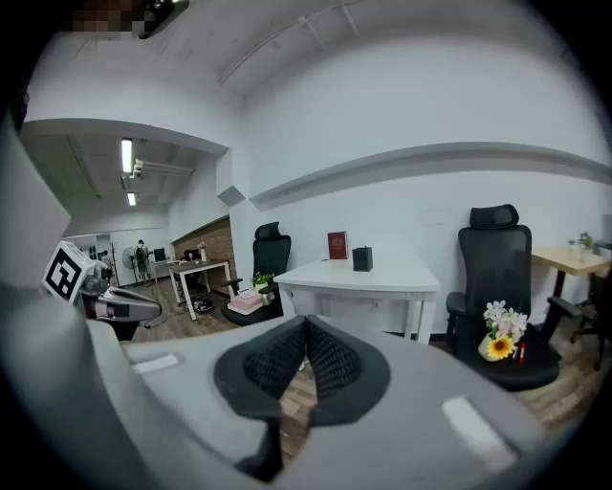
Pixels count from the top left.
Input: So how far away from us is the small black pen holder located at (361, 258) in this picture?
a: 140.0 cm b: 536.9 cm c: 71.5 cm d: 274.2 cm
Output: c
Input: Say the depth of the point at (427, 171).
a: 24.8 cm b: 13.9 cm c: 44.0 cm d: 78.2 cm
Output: d
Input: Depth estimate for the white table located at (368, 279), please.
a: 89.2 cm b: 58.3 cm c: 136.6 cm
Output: b
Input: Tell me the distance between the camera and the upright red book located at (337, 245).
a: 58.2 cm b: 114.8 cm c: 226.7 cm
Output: b
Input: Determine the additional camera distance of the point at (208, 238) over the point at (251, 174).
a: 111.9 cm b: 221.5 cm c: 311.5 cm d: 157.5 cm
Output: a
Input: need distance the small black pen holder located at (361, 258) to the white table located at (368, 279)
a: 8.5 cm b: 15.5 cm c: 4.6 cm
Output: b
